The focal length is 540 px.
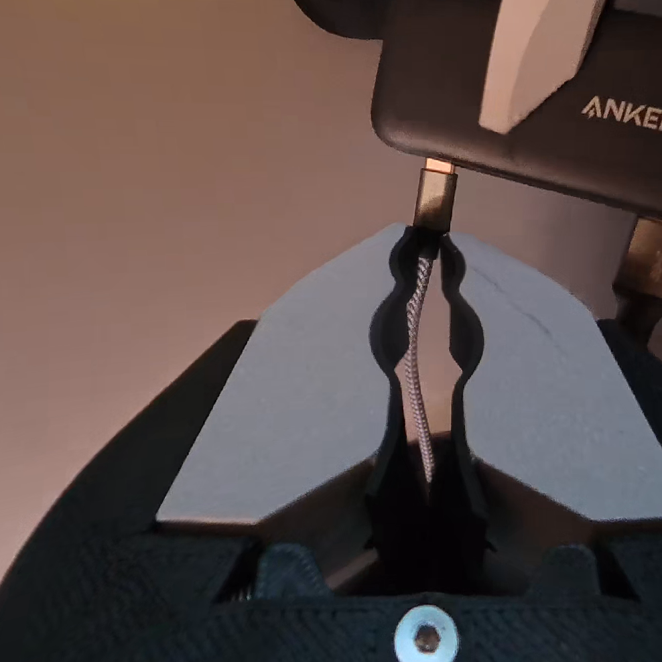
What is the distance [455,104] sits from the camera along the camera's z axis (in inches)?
4.55

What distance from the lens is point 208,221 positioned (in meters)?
0.28

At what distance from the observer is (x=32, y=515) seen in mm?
339

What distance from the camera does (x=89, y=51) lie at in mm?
294

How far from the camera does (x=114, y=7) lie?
284 millimetres

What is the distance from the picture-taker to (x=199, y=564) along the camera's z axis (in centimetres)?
6.6

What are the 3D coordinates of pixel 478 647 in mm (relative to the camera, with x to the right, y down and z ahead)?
(14, 28, 51)

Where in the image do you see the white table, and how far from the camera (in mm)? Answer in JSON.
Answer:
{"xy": [68, 114], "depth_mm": 303}

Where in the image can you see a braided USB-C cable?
[413,325]

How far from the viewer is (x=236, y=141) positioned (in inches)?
10.39

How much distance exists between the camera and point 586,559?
0.06 metres
